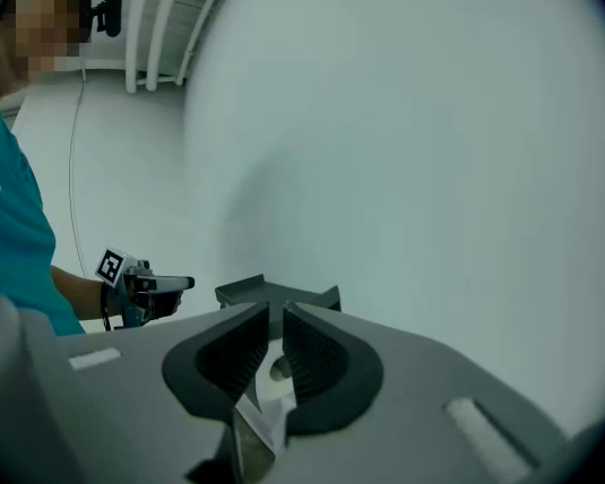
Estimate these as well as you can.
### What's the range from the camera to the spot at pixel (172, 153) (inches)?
37.5 in

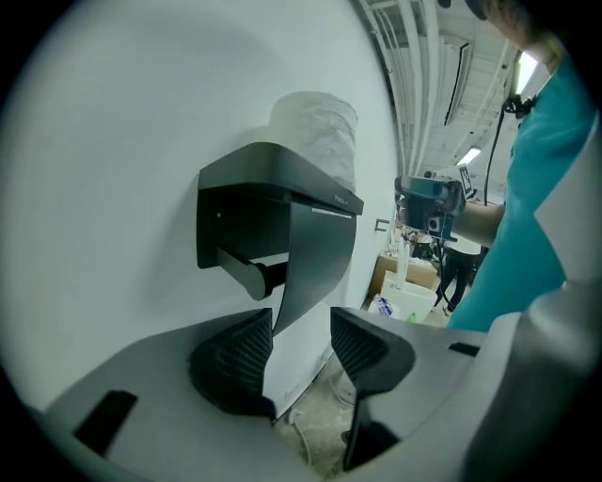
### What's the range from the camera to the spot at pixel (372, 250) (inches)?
48.2 in

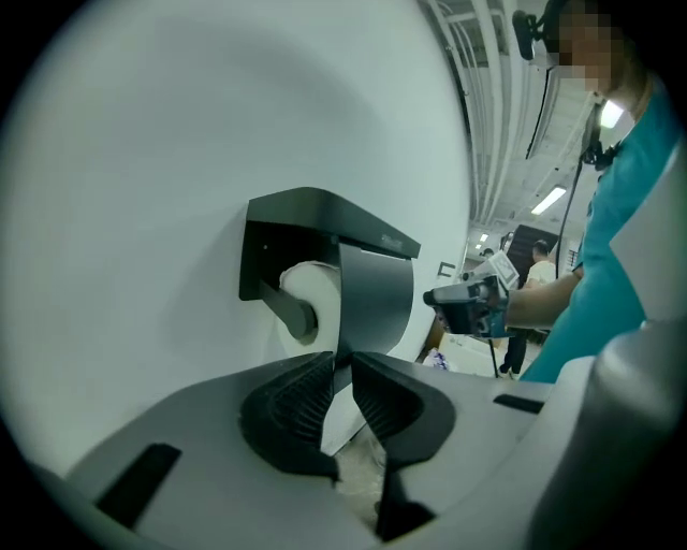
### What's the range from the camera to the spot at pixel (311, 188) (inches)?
2.9 in

